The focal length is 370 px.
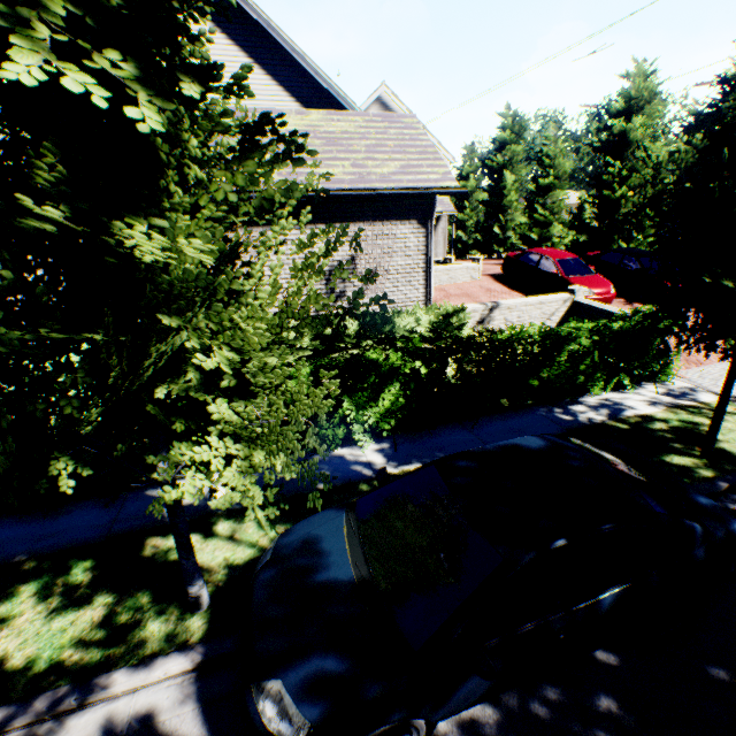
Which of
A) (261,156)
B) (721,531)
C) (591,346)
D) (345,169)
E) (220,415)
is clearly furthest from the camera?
(345,169)

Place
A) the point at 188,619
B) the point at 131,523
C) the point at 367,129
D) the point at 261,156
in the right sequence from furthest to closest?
1. the point at 367,129
2. the point at 131,523
3. the point at 188,619
4. the point at 261,156

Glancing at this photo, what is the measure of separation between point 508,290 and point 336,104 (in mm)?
10495

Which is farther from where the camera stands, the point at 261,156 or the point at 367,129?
the point at 367,129

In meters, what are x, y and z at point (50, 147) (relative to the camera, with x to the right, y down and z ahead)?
(-1.58, -1.09, 1.83)

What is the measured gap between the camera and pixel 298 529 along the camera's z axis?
391 centimetres

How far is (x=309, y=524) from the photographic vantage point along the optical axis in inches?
154

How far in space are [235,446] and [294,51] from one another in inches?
647

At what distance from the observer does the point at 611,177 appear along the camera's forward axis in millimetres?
21266

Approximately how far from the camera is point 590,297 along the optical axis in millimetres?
13586

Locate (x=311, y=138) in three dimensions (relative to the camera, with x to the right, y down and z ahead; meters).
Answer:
(-1.53, -6.17, 9.90)

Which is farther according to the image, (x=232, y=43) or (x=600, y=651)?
(x=232, y=43)

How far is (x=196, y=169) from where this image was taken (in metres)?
2.04

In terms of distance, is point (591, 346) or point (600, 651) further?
point (591, 346)

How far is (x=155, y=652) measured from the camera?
146 inches

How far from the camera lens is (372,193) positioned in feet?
29.6

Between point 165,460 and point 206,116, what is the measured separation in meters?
2.31

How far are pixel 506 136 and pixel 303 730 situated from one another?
35.9 metres

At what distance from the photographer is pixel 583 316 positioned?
12.1 metres

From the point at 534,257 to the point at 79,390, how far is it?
16436mm

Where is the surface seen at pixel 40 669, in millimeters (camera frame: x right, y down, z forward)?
(-3214, 2966, 3615)

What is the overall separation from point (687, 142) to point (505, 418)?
105241mm

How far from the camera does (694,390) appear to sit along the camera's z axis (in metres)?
8.67
